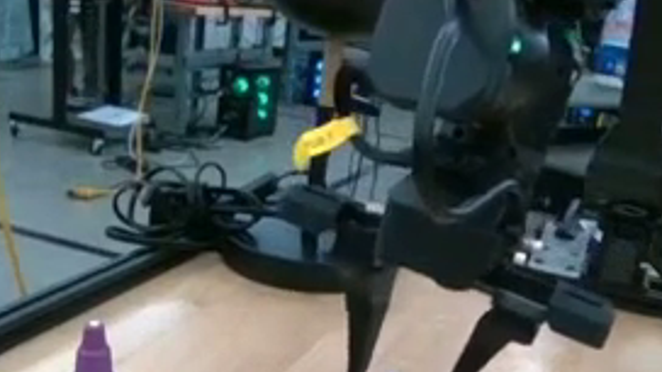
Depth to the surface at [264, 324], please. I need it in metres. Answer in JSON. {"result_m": 0.594}
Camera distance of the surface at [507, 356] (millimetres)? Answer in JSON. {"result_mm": 581}
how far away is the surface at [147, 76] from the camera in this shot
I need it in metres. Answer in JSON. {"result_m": 4.494}
